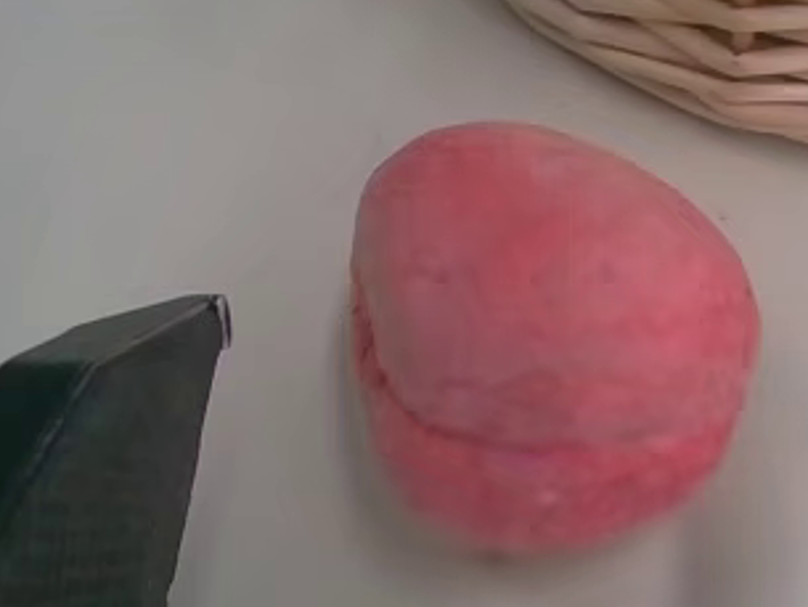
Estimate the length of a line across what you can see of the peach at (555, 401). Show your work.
Actual span ≈ 5.8 cm
Opposite edges: (555, 133), (555, 552)
Span in pixels = 552 − 133 = 419 px
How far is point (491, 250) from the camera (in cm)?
13.3
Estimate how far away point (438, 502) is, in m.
0.141
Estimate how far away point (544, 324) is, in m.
0.131
